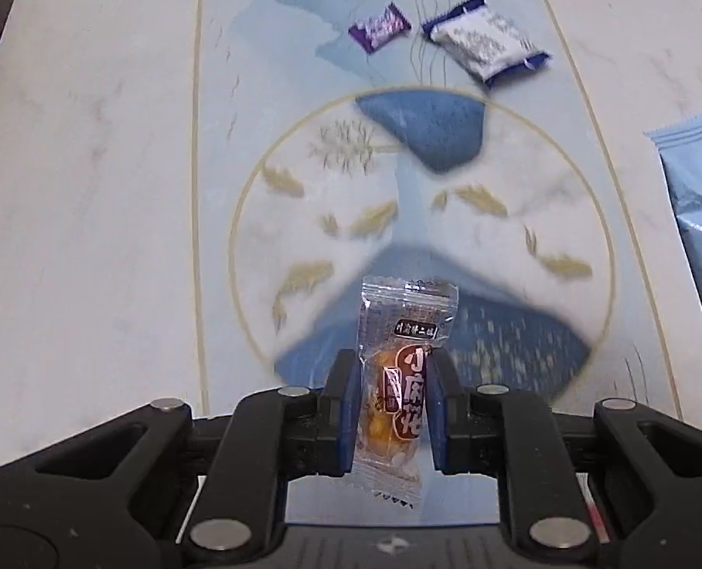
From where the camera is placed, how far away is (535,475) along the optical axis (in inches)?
2.93

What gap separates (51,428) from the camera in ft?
1.050

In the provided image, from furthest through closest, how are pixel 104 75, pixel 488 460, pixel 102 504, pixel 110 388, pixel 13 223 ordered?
pixel 104 75 > pixel 13 223 > pixel 110 388 > pixel 488 460 > pixel 102 504

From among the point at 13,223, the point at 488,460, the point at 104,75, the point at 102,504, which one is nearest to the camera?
the point at 102,504

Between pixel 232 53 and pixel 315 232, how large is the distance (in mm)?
161

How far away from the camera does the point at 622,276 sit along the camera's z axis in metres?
0.359

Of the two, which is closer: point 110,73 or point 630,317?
point 630,317

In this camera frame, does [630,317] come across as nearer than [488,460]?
No

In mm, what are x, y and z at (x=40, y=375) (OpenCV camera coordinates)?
(-198, 62, 330)

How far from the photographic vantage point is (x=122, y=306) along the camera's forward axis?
346 millimetres

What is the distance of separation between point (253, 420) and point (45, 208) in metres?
0.341

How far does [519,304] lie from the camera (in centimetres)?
35.3

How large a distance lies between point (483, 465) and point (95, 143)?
373mm

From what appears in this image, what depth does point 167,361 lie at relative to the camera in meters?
0.337

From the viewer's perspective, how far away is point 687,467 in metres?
0.078

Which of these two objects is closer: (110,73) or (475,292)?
(475,292)

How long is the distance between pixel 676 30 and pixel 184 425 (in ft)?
1.744

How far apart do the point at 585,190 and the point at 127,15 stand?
1.268ft

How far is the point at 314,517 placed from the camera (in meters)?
0.308

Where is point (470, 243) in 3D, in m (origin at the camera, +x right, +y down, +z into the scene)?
(0.076, -0.026, 0.365)

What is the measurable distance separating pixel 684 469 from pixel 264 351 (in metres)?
0.282

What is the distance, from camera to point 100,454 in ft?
0.281

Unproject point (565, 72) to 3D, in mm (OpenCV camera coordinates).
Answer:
(168, -165, 410)
